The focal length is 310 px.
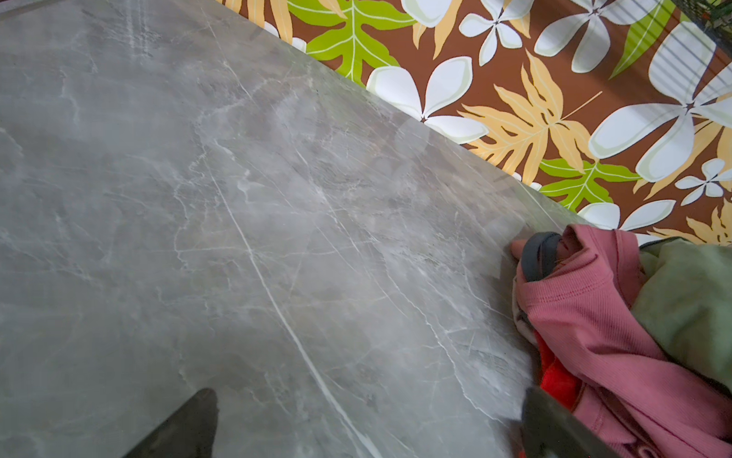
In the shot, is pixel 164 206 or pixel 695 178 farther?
pixel 695 178

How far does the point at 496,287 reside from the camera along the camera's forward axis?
35.9cm

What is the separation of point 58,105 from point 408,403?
13.35 inches

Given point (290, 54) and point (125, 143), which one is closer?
point (125, 143)

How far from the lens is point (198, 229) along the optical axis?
9.16 inches

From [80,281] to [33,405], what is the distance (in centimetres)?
6.1

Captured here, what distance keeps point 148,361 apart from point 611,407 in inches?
12.68

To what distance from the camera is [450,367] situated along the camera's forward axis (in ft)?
0.874

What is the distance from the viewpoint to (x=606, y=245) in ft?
1.077

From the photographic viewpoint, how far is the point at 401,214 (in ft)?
1.160

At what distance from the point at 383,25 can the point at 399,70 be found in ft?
0.214

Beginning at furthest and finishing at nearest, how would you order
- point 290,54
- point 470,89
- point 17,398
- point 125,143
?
point 470,89 > point 290,54 > point 125,143 > point 17,398

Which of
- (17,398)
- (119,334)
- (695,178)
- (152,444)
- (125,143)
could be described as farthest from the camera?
(695,178)

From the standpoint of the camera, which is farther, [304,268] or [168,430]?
[304,268]

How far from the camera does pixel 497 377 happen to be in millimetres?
284

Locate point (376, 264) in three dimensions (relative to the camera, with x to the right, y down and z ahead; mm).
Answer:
(10, 32, 294)

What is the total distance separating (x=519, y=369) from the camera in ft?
0.992

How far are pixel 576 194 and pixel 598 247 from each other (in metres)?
0.370

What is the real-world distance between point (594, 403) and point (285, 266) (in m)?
0.267

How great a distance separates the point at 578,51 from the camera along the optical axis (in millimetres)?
458

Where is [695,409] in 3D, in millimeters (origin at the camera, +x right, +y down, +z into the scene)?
(230, 118, 211)

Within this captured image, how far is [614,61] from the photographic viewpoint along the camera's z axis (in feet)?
1.506

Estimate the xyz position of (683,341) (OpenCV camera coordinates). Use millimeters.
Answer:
(241, 80, 230)
